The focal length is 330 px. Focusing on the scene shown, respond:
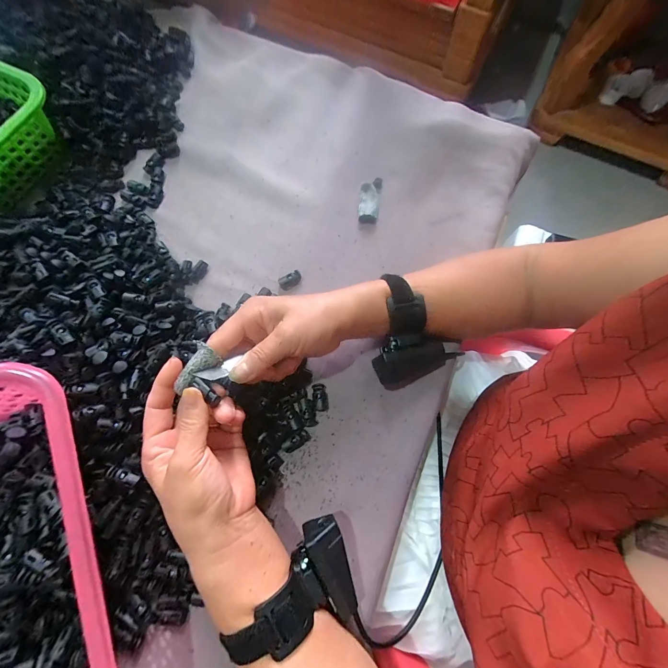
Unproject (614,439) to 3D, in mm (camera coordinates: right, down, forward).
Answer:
(157, 59, 183)

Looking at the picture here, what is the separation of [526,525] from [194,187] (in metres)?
0.502

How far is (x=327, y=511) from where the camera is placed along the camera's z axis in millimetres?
314

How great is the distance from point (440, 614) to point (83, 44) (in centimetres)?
80.9

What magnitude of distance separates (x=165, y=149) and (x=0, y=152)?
0.170 meters

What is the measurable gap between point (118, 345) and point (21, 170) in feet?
0.914

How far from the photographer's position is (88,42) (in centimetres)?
42.1

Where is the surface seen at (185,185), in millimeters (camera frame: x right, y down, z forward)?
(-199, -198, 435)

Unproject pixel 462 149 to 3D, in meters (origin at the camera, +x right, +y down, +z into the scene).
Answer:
(0.176, -0.254, 0.448)

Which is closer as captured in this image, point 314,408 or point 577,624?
point 577,624

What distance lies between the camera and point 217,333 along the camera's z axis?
27.4 cm

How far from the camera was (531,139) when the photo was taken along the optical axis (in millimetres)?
470

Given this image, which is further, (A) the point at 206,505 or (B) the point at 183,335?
(B) the point at 183,335

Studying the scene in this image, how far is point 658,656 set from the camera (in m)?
0.152

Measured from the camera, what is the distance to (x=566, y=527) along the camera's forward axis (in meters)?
0.208

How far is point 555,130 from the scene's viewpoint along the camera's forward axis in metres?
1.090

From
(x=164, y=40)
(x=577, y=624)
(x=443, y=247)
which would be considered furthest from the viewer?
(x=164, y=40)

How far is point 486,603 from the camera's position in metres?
0.214

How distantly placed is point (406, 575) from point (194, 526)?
260mm

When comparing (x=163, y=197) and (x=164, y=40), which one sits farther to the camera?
(x=164, y=40)

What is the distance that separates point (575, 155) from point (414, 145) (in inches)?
42.20

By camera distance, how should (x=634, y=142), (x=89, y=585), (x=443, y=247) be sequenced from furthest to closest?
(x=634, y=142), (x=443, y=247), (x=89, y=585)

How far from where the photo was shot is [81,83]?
1.377 ft
